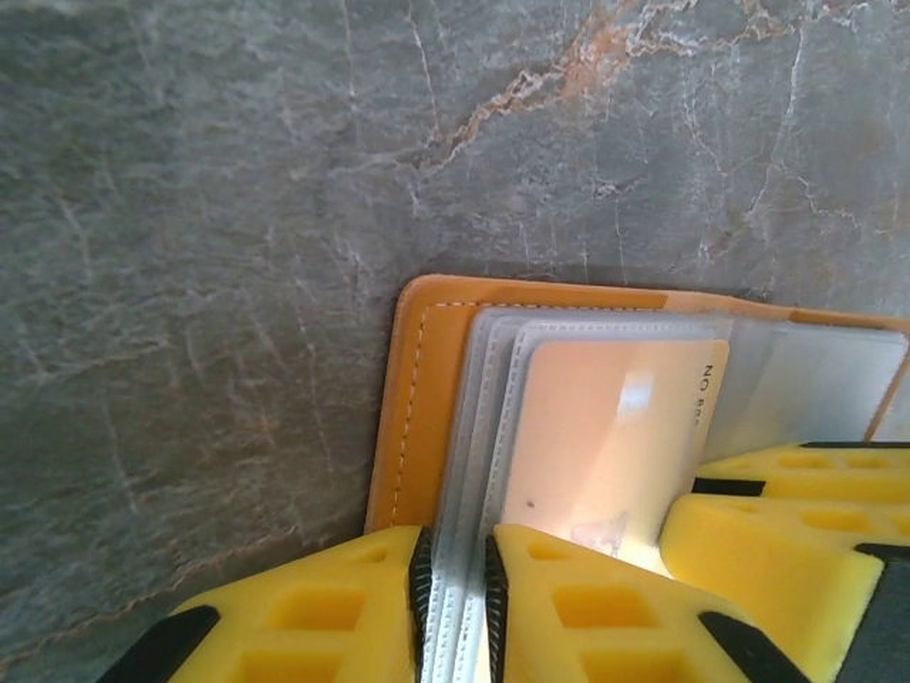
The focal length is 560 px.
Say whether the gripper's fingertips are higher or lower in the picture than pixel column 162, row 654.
higher

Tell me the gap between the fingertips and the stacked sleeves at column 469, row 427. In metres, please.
0.023 metres

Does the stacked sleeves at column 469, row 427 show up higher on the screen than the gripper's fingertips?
yes

